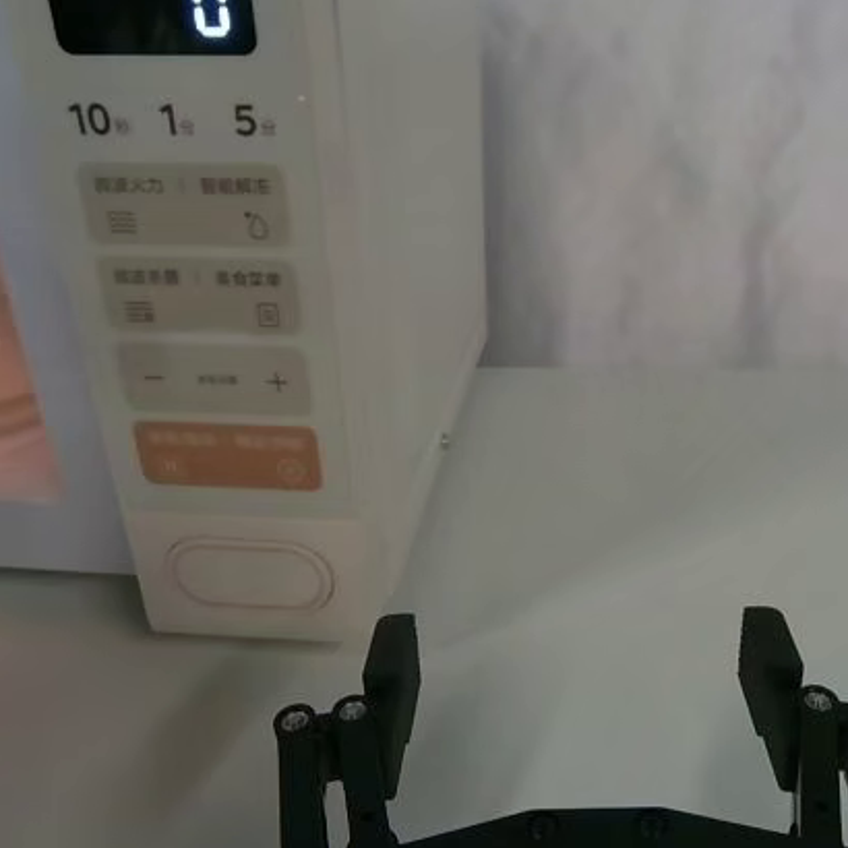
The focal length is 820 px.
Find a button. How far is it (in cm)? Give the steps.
Location: (253, 576)
Edge pixels: (170, 571), (333, 576)
Apparent size = sqrt((333 - 170)**2 + (576 - 571)**2) = 163 px
Real size ~ 5.7 cm
Distance from the camera = focal length * real size / apparent size = 820 * 5.7 / 163 = 28.7 cm
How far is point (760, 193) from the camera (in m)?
0.562
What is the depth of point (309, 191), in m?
0.219
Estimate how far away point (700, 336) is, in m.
0.604
